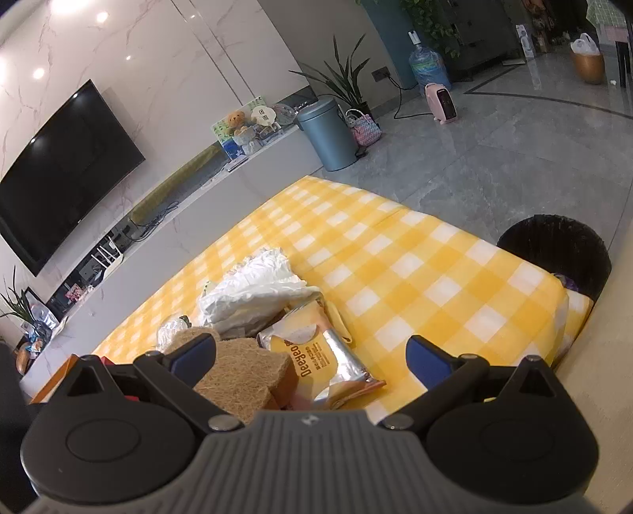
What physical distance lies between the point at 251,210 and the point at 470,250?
164.2 cm

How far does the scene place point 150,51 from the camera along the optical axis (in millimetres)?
1302

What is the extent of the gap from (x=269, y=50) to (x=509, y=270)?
2.064m

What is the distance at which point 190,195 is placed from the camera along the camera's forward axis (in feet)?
5.995

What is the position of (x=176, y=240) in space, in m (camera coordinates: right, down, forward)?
(-0.829, -0.159, 1.674)

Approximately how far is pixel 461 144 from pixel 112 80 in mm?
2094

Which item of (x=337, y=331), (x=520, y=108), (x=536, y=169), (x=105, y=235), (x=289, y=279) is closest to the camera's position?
(x=337, y=331)

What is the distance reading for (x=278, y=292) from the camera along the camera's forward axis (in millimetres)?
294

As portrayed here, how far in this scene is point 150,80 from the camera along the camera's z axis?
1.399 m

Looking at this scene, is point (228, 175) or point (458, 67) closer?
point (228, 175)

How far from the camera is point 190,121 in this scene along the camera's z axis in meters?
1.631

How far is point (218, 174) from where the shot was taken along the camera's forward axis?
5.877ft

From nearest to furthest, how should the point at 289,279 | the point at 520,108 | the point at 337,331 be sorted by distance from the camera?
the point at 337,331 < the point at 289,279 < the point at 520,108

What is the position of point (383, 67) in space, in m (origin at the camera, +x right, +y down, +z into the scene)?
(0.581, -1.626, 1.975)

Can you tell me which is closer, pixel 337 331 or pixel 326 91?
pixel 337 331

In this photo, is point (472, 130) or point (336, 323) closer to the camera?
point (336, 323)

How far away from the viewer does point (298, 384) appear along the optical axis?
0.729 feet

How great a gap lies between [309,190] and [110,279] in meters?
1.640

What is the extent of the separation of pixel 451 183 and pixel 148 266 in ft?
5.664

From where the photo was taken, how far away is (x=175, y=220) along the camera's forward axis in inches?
64.00

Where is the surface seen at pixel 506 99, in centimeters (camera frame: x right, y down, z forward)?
(128.9, -111.4, 142.8)

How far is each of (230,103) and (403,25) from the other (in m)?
1.647

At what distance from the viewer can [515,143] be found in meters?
1.057
